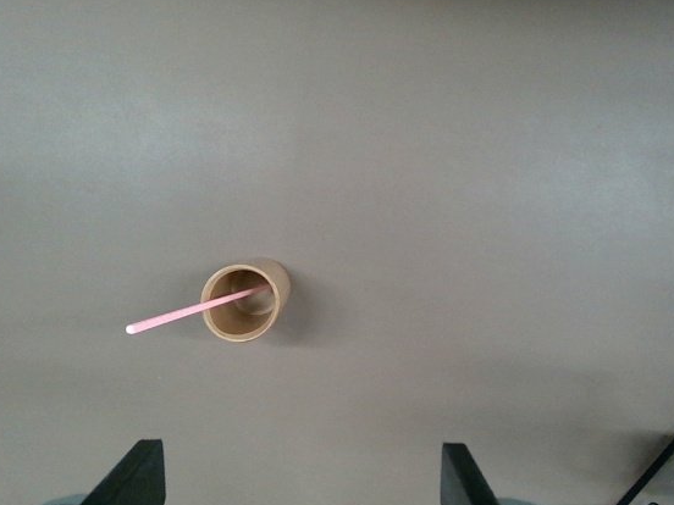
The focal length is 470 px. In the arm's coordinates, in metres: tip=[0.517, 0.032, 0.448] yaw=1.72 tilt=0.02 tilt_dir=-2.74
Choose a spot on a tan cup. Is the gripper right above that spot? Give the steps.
Tan cup: pixel (244, 318)
Going straight down, the gripper lands at: (329, 294)
Error right in the picture ≈ -0.103 m
Error up in the picture ≈ -0.024 m
Picture right, in the arm's axes = (cos(yaw), sin(yaw)) = (cos(1.72), sin(1.72)) = (-0.149, 0.989)
Picture up, in the arm's axes = (-sin(yaw), cos(yaw)) = (-0.989, -0.149)
Move = error right × picture right + error up × picture up = -0.103 × (-0.149, 0.989) + (-0.024) × (-0.989, -0.149) = (0.039, -0.098) m
Goal = tip + move = (0.517, 0.032) + (0.039, -0.098) = (0.556, -0.066) m
Distance to move = √(0.039² + (-0.098)²) = 0.105 m
Lined up (within 0.02 m)? 0.105 ≥ 0.02, so no
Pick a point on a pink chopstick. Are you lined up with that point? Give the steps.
Pink chopstick: pixel (163, 318)
Going straight down, the gripper lands at: (329, 294)
Error right in the picture ≈ -0.145 m
Error up in the picture ≈ 0.004 m
Picture right, in the arm's axes = (cos(yaw), sin(yaw)) = (cos(1.72), sin(1.72)) = (-0.149, 0.989)
Picture up, in the arm's axes = (-sin(yaw), cos(yaw)) = (-0.989, -0.149)
Move = error right × picture right + error up × picture up = -0.145 × (-0.149, 0.989) + 0.004 × (-0.989, -0.149) = (0.018, -0.144) m
Goal = tip + move = (0.517, 0.032) + (0.018, -0.144) = (0.535, -0.112) m
Distance to move = √(0.018² + (-0.144)²) = 0.145 m
Lined up (within 0.02 m)? 0.145 ≥ 0.02, so no
